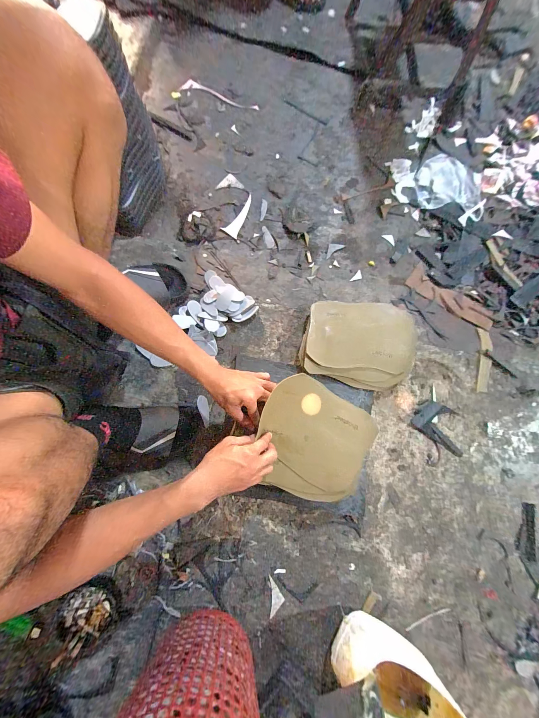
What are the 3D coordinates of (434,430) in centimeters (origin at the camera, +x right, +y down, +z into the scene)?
(40.6, 17.8, 59.9)

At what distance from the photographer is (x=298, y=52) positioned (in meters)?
0.903

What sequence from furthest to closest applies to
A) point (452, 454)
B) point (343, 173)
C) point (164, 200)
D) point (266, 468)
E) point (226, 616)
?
1. point (343, 173)
2. point (164, 200)
3. point (452, 454)
4. point (226, 616)
5. point (266, 468)

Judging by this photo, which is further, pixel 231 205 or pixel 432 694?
pixel 231 205

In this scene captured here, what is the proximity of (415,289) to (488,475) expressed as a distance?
1.678 ft

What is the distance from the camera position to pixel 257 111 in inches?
31.91

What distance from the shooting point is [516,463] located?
0.588 m

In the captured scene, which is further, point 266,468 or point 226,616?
point 226,616

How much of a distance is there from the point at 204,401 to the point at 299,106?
100.8 centimetres

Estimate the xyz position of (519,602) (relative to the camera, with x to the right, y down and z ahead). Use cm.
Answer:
(54.5, 53.2, 52.8)

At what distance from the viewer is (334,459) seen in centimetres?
49.5

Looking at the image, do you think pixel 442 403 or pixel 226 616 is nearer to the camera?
pixel 226 616

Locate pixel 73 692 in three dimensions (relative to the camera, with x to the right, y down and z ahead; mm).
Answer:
(-351, 598, 435)

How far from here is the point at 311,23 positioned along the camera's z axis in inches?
34.83

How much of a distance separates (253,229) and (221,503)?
0.735 m

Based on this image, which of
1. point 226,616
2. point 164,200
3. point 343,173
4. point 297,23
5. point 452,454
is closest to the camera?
point 226,616

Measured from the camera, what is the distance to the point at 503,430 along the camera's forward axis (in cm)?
60.2

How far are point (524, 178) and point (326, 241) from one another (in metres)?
0.679

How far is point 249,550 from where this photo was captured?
0.513 meters

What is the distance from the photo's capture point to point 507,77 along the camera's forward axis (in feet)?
2.889

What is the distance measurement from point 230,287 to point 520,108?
1.231 metres

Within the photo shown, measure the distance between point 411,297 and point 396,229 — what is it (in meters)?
0.240

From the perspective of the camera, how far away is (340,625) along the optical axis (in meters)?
0.480
